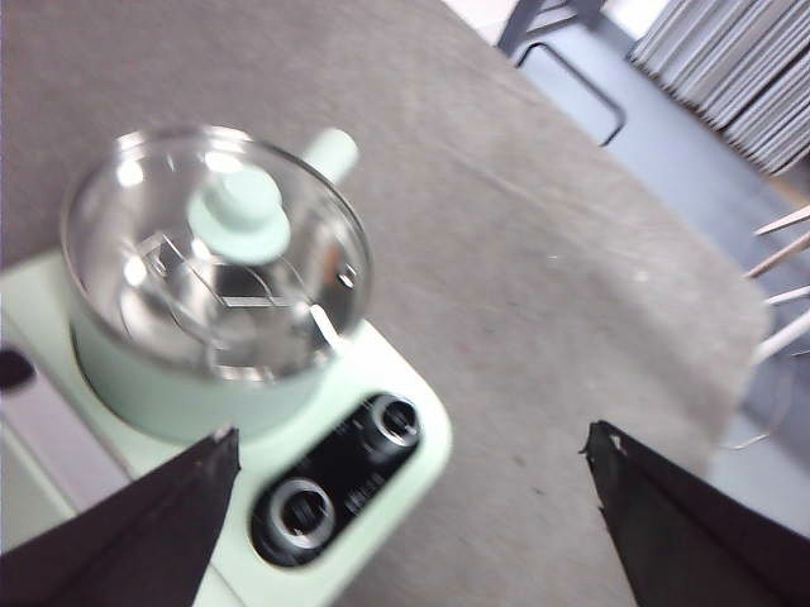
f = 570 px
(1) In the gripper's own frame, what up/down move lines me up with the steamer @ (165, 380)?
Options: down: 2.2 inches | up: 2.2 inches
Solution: down: 2.2 inches
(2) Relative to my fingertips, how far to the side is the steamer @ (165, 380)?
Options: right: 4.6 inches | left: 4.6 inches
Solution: left: 4.6 inches
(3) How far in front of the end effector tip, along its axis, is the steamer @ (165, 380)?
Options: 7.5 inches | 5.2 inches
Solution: 5.2 inches
